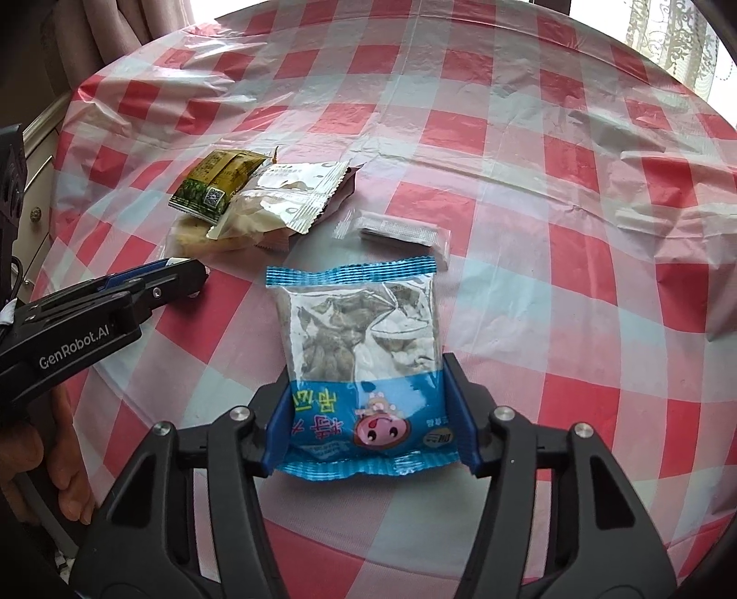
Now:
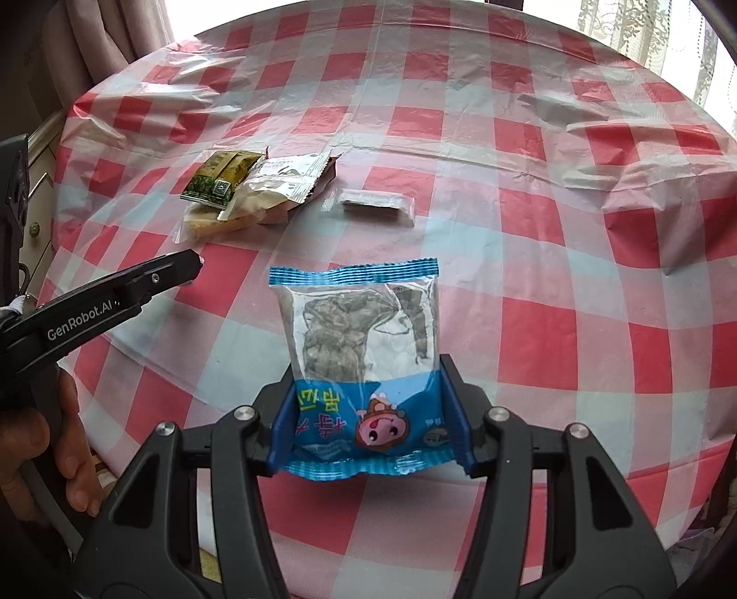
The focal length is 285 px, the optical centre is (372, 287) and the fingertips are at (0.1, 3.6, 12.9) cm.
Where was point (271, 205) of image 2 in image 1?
[268, 229]
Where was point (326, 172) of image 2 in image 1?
[342, 186]
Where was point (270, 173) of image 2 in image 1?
[271, 185]
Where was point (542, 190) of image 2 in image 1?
[595, 229]
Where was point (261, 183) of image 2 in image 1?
[257, 198]
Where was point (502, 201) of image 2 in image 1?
[552, 241]
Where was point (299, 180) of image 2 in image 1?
[305, 199]
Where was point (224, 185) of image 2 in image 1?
[216, 195]
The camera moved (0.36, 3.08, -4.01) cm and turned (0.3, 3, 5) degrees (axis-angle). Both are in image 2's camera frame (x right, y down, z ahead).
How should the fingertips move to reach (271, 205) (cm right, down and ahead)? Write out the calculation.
Same point in image 1: (268, 229)
Lens distortion: too large to triangulate
Depth by eye ≈ 18.2 cm
Right of the camera ≈ -6.9 cm
Down from the camera ≈ -5.6 cm
From the fingertips = (right, down, depth) − fingertips = (-6.9, -5.6, 18.2) − (0.1, 3.6, 12.9) = (-7.0, -9.2, 5.3) cm
Between the fingers? no
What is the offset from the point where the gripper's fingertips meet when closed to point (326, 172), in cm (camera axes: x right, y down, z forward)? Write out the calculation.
Same point in image 1: (342, 186)
Lens distortion: too large to triangulate
Depth by eye ≈ 21.7 cm
Right of the camera ≈ -3.7 cm
Down from the camera ≈ -9.3 cm
From the fingertips = (right, down, depth) − fingertips = (-3.7, -9.3, 21.7) − (0.1, 3.6, 12.9) = (-3.8, -12.9, 8.8) cm
Between the fingers? no
